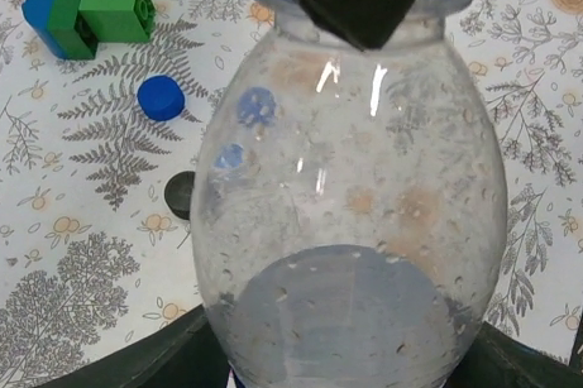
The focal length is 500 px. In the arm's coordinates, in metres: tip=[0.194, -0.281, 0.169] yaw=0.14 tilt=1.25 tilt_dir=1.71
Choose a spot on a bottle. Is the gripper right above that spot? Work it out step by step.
Bottle: pixel (348, 218)
Where the gripper would land: (335, 308)
Gap right in the picture: about 0.003 m
Gap up in the picture: about -0.006 m (measured parallel to the ground, though from here the point appears above the landing spot)
Picture right, in the arm's axes = (cos(yaw), sin(yaw)) = (cos(0.14), sin(0.14)) = (0.990, 0.140)
Picture up, in the arm's axes = (-sin(yaw), cos(yaw)) = (-0.140, 0.990)
Move = gap right * picture right + gap up * picture up = 0.003 * (0.990, 0.140) + (-0.006) * (-0.140, 0.990) = (0.004, -0.006) m
Target = tip + move = (0.194, -0.281) + (0.004, -0.006) = (0.198, -0.287) m
Length of the move = sqrt(0.004^2 + (-0.006)^2) = 0.007 m
Lined up (within 0.02 m)? 0.007 < 0.02, so yes
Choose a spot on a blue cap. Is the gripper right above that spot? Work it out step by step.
Blue cap: pixel (161, 97)
Where the gripper would land: (335, 308)
Gap right in the picture: about -0.123 m
Gap up in the picture: about 0.180 m
Picture right, in the arm's axes = (cos(yaw), sin(yaw)) = (cos(0.14), sin(0.14)) = (0.990, 0.140)
Picture up, in the arm's axes = (-sin(yaw), cos(yaw)) = (-0.140, 0.990)
Move = gap right * picture right + gap up * picture up = -0.123 * (0.990, 0.140) + 0.180 * (-0.140, 0.990) = (-0.147, 0.161) m
Target = tip + move = (0.194, -0.281) + (-0.147, 0.161) = (0.047, -0.120) m
Length of the move = sqrt((-0.147)^2 + 0.161^2) = 0.218 m
Lined up (within 0.02 m)? 0.218 >= 0.02, so no
